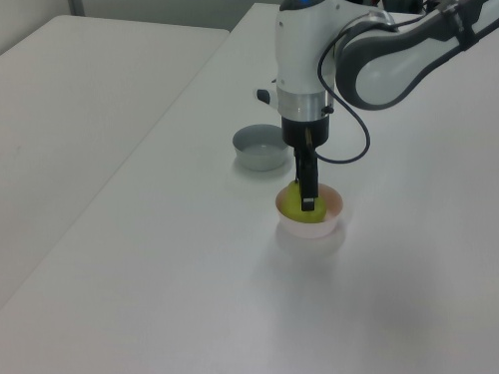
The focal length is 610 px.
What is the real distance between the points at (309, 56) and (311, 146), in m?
0.15
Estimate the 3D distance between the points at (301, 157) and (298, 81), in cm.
13.4
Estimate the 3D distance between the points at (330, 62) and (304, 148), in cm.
14.3
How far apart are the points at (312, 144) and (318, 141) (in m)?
0.01
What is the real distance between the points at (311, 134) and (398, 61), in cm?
20.4
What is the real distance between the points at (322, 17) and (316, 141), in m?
0.20
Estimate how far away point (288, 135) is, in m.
0.94
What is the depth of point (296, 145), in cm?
94.2
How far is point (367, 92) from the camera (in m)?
0.78
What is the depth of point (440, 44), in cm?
75.4
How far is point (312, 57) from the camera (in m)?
0.84
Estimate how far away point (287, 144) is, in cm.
95.4
